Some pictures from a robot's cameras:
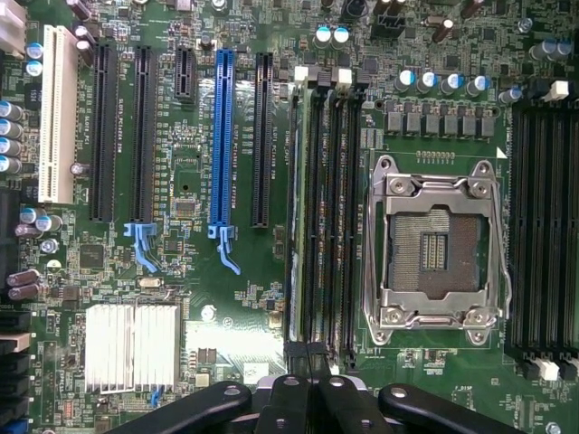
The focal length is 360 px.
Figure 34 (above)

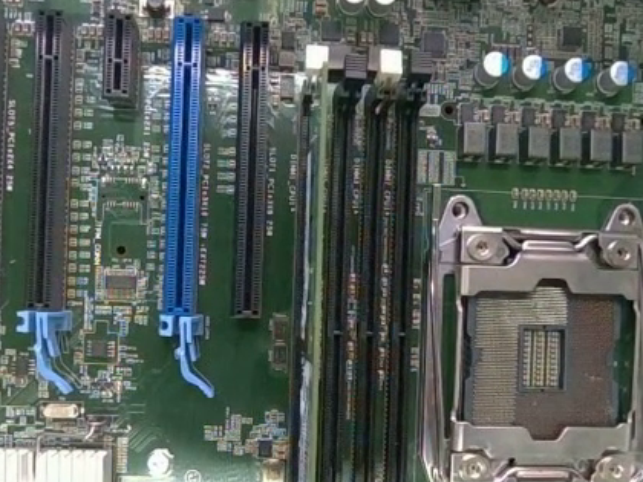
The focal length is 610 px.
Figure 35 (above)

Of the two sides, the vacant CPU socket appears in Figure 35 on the right.
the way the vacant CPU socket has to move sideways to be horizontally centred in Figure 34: left.
